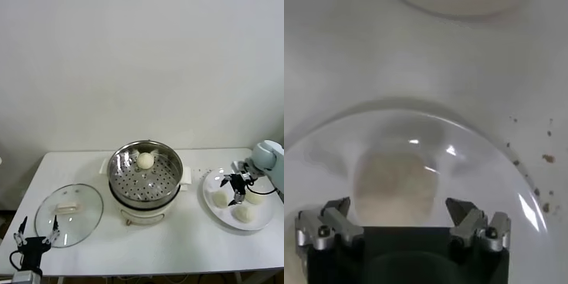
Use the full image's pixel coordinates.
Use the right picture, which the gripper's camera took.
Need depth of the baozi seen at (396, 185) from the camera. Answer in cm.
It's 26.3 centimeters away.
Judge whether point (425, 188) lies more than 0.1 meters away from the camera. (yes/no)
Yes
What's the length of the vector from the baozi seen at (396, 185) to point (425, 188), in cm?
Looks like 3.2 centimeters.
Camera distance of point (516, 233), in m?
It's about 0.289 meters away.
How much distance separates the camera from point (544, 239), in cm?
Close to 29.3 centimeters.
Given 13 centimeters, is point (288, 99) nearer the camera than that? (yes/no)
No
